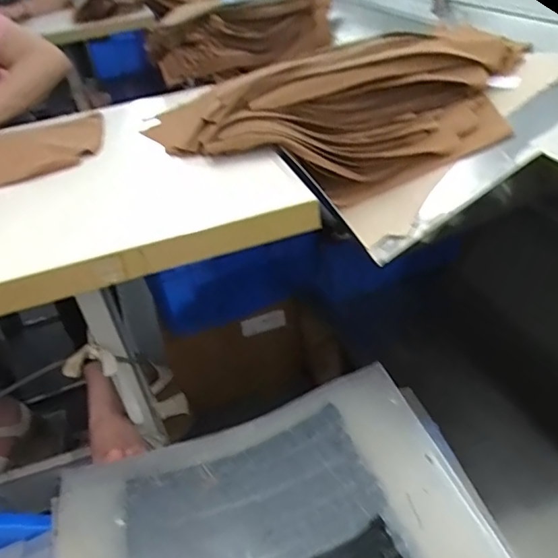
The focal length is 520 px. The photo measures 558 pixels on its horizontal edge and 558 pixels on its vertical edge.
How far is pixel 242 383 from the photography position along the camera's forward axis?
4.134ft

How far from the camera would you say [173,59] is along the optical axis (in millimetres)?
1025

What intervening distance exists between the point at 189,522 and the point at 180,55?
828 mm

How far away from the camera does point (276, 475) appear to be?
679mm

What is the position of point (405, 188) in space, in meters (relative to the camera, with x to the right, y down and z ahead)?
(0.174, -0.124, 0.720)

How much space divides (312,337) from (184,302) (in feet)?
1.072

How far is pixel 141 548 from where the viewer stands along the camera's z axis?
2.013 ft

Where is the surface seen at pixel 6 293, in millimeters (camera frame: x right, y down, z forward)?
(-279, 15, 538)

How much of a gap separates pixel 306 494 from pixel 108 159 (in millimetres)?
562

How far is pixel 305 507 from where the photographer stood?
0.632 metres

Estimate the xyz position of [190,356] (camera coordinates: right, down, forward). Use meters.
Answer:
(-0.205, 0.179, 1.215)

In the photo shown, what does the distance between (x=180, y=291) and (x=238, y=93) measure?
1.481 ft

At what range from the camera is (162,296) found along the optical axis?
105.9 centimetres

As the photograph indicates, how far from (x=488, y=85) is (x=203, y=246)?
468mm

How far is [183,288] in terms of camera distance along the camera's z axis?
1.049 meters

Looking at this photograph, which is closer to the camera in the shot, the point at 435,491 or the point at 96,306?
the point at 435,491

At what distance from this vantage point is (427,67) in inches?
29.30

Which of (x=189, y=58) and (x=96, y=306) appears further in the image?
(x=189, y=58)

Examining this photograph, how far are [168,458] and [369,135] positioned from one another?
0.526m

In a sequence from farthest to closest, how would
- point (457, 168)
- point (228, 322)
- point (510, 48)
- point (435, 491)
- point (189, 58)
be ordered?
point (228, 322) → point (189, 58) → point (510, 48) → point (457, 168) → point (435, 491)

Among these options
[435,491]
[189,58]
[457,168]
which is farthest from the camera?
[189,58]

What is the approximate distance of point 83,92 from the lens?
1.959 m

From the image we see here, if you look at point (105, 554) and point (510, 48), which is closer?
point (105, 554)
